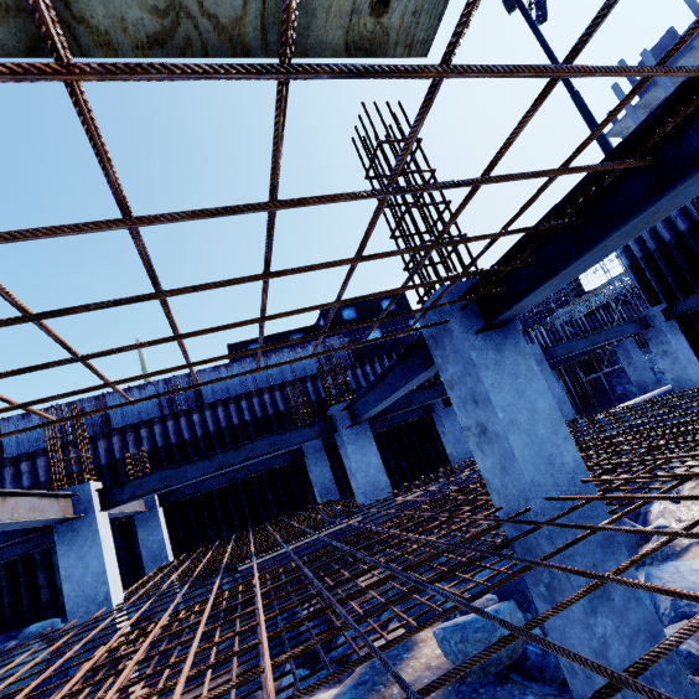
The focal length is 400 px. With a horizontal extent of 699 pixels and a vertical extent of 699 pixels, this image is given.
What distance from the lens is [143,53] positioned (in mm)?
990

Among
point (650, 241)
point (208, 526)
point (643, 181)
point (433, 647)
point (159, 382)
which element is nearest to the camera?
point (643, 181)

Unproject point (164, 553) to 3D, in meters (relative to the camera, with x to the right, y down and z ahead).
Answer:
(-5.05, 5.59, 10.73)

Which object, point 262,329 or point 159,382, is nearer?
point 262,329

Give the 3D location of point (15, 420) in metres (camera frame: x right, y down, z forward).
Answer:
(-14.29, 3.09, 17.17)

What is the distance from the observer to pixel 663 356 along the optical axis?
1140cm

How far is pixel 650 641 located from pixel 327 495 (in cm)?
1009

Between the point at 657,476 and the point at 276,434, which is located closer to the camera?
the point at 657,476

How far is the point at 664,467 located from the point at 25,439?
21.6 metres

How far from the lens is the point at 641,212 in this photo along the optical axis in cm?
203

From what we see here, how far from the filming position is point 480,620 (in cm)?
524

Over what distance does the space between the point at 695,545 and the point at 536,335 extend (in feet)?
72.7

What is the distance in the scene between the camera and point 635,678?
108cm

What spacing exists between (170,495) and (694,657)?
1165 centimetres

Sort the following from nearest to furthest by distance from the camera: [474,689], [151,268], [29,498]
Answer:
1. [151,268]
2. [474,689]
3. [29,498]

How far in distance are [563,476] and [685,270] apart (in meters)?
13.4

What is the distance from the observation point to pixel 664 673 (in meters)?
2.84

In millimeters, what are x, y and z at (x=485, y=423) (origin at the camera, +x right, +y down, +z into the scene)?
(1204, 660, 3465)

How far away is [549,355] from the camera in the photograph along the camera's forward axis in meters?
10.3

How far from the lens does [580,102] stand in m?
15.2

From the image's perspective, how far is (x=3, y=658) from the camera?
4.92 meters

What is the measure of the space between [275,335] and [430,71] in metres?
26.0

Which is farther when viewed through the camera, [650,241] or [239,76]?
[650,241]
